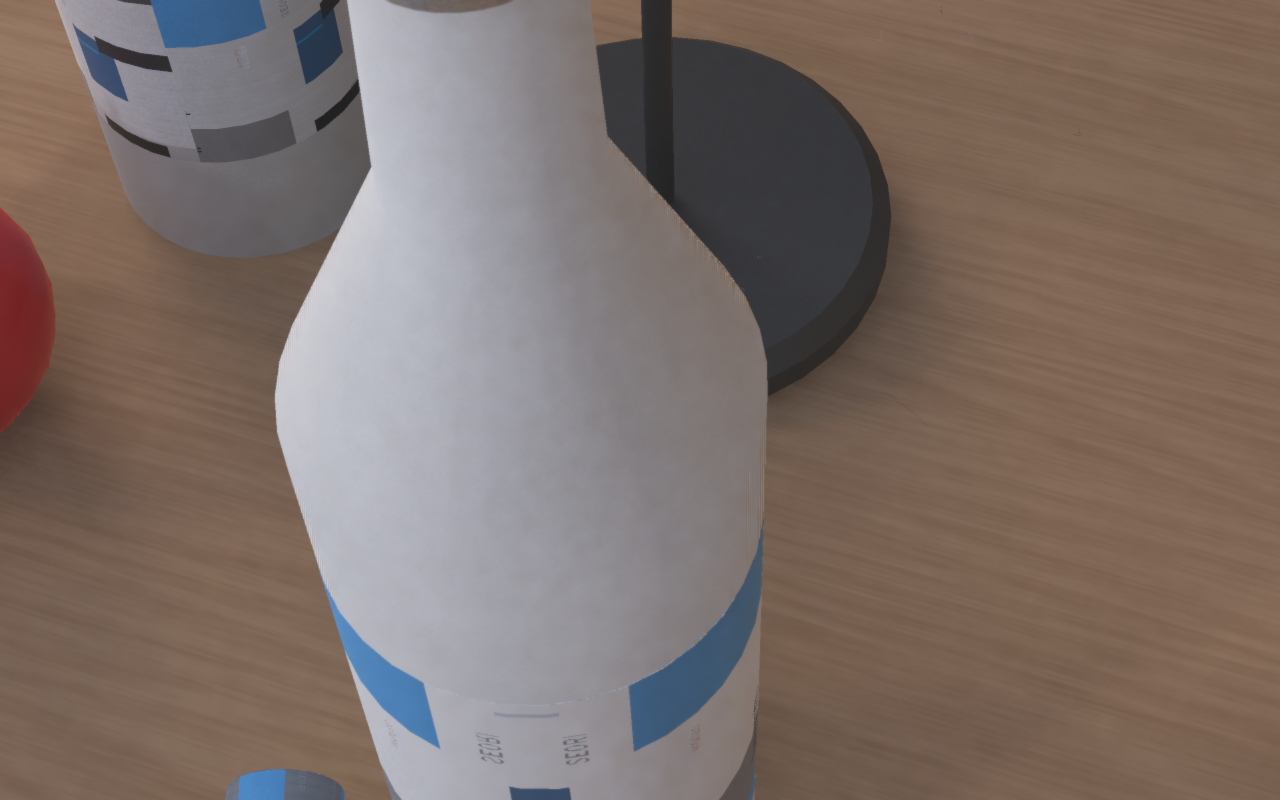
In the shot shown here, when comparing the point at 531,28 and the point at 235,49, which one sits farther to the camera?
the point at 235,49

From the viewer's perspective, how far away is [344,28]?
1.791 ft

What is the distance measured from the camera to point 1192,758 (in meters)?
0.503

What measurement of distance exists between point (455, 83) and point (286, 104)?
0.293 meters

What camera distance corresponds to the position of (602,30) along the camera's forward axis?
2.064 feet

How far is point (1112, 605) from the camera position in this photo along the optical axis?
52.5 centimetres

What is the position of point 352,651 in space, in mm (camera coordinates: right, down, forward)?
(-48, 42, 372)

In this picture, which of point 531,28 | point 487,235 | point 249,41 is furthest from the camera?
point 249,41

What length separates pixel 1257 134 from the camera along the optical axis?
1.973ft

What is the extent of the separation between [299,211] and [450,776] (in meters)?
0.233

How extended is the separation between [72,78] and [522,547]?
1.178 feet

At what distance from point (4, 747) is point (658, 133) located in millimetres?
213

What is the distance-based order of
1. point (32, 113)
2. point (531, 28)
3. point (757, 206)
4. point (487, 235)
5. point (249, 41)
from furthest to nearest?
point (32, 113), point (757, 206), point (249, 41), point (487, 235), point (531, 28)

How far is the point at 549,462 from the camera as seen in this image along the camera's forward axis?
308 millimetres

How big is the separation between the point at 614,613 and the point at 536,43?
10.2 centimetres

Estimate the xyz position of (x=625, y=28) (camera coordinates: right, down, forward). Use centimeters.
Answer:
(-0.4, -10.5, 62.9)

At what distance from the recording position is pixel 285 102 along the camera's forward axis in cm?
54.5

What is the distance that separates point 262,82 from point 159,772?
165 millimetres

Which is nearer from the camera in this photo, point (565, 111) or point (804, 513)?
point (565, 111)

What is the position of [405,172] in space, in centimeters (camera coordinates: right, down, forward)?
(-3.0, -2.9, 27.9)

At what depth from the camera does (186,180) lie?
0.563 m

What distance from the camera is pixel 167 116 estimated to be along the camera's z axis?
542 mm

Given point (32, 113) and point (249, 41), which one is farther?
point (32, 113)
